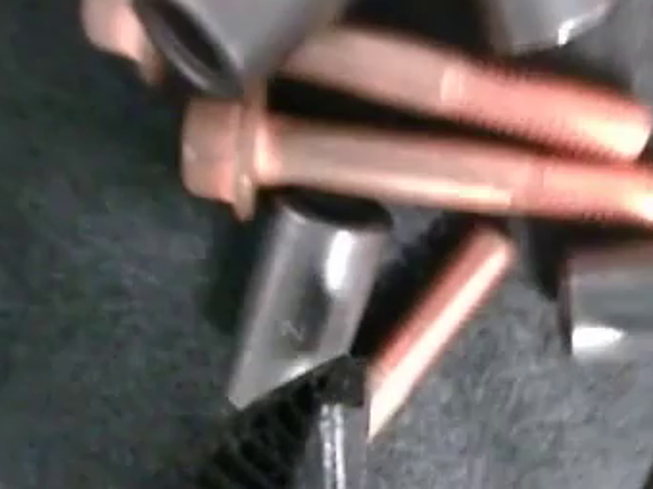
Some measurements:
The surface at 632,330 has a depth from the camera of 14.1 centimeters.
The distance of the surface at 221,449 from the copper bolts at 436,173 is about 5.5 centimeters.
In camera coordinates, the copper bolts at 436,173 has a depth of 13.6 centimeters.
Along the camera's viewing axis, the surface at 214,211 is 15.4 centimeters out.
